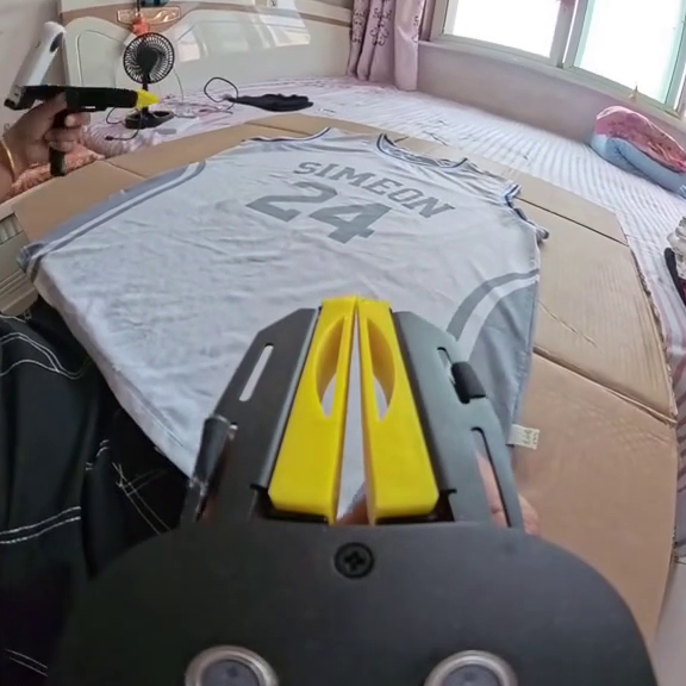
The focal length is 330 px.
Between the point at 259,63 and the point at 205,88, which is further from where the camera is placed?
the point at 259,63

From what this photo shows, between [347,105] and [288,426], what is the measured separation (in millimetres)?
1594

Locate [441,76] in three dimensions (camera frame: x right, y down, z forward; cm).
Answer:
(68.5, -184.7, 181.2)

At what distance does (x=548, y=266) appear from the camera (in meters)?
0.426

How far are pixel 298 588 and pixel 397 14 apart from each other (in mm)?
2739

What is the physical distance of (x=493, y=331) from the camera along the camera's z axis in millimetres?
314

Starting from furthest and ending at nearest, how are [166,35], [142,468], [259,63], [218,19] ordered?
[259,63] > [218,19] > [166,35] > [142,468]

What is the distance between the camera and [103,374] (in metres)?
0.269

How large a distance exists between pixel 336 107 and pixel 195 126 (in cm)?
64.6

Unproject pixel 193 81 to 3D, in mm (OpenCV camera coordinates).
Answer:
(-684, -1131, 1110)

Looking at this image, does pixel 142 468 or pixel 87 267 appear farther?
pixel 87 267

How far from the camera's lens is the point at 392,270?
0.372 m

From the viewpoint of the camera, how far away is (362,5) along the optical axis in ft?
5.179

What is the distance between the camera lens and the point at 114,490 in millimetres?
222

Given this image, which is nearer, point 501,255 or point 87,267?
point 87,267

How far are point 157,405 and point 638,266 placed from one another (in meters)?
0.770

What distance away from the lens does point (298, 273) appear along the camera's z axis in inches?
14.08

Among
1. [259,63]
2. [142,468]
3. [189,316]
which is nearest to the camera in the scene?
[142,468]

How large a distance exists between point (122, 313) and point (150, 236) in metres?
0.147

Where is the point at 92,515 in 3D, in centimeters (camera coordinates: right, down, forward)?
(-19.8, 14.2, 20.5)

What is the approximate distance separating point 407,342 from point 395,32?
264.6 cm

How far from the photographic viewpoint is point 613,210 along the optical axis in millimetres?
734

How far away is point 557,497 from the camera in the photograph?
212mm
